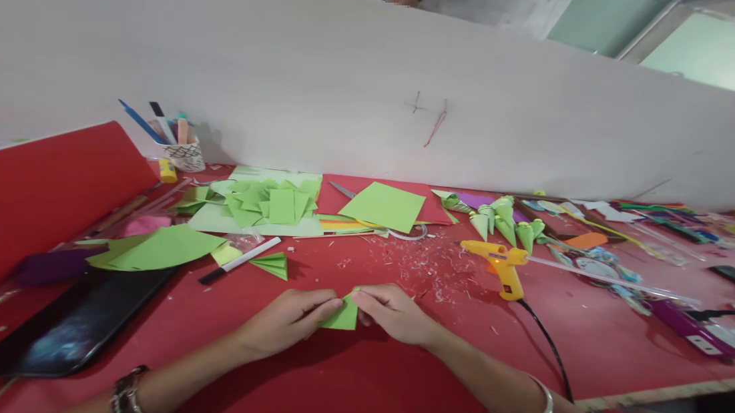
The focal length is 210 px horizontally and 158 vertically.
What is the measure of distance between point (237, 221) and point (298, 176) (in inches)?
9.73

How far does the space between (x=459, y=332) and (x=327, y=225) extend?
0.29 metres

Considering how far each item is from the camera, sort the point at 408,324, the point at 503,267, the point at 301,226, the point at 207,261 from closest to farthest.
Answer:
the point at 408,324 < the point at 207,261 < the point at 503,267 < the point at 301,226

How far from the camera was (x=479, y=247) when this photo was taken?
351mm

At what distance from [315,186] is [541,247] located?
21.61 inches

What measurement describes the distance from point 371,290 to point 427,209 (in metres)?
0.34

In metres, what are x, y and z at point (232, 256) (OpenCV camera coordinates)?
(-0.195, 0.096, 0.295)

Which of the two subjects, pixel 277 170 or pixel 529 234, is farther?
pixel 277 170

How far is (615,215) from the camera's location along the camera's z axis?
71.8cm

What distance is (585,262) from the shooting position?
443 millimetres

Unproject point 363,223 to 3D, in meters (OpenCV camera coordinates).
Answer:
(-0.008, 0.045, 0.409)

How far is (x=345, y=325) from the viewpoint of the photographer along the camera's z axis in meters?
0.20

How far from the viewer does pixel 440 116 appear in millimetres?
491

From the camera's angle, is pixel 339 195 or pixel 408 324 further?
pixel 339 195

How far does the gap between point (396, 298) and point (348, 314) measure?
53 mm

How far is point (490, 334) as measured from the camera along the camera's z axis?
0.879 ft

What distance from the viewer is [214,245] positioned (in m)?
0.30

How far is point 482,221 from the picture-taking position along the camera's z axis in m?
0.48

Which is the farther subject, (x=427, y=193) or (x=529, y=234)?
(x=427, y=193)

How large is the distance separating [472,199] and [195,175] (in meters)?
0.70

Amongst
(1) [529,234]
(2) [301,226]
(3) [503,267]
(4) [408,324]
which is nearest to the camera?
(4) [408,324]

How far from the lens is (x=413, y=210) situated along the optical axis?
0.46m

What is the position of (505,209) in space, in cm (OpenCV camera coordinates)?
(32.4, 0.9, 50.6)
